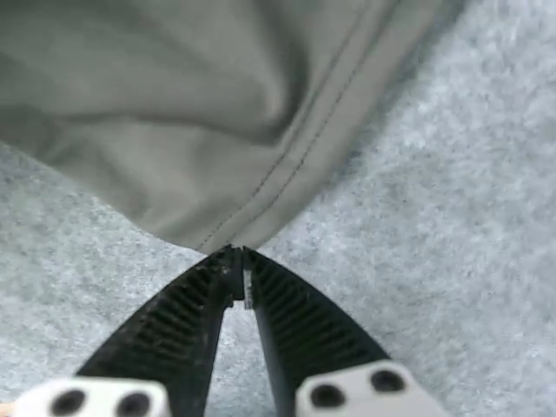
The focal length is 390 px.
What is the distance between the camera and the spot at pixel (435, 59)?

The spot at pixel (435, 59) is at a depth of 13.5 centimetres.

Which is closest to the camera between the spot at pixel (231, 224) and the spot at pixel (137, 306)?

From the camera's viewpoint, the closer of the spot at pixel (231, 224) and the spot at pixel (137, 306) is the spot at pixel (231, 224).

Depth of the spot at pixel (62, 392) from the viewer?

The estimated depth of the spot at pixel (62, 392) from the camera is 7.3 centimetres.

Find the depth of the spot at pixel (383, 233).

The z-distance from the camera to the spot at pixel (383, 233) is 17.1 centimetres.

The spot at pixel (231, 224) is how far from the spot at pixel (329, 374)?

A string stretched from the spot at pixel (329, 374) to the spot at pixel (231, 224) would measure 9.1 centimetres.

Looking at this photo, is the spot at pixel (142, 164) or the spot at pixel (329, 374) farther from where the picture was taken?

Between the spot at pixel (142, 164) and the spot at pixel (329, 374), the one lying at greater depth is the spot at pixel (142, 164).

